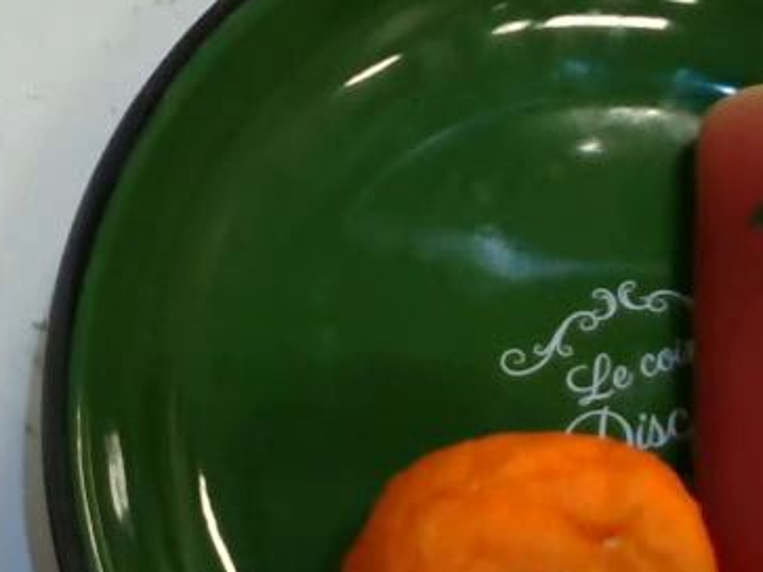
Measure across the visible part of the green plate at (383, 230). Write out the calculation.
True span ~ 12.0 cm
Opposite edges: (154, 77), (689, 419)
Span in pixels = sqrt((689 - 154)**2 + (419 - 77)**2) = 635 px
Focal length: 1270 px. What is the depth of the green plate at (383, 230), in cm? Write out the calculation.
Distance from the camera = focal length * true span / span in pixels = 1270 * 12.0 / 635 = 24.0 cm
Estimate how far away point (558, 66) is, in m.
0.27
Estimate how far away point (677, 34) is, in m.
0.27
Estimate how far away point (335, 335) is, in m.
0.25
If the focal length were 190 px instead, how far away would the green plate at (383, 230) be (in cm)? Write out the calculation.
Distance from the camera = focal length * true span / span in pixels = 190 * 12.0 / 635 = 3.6 cm
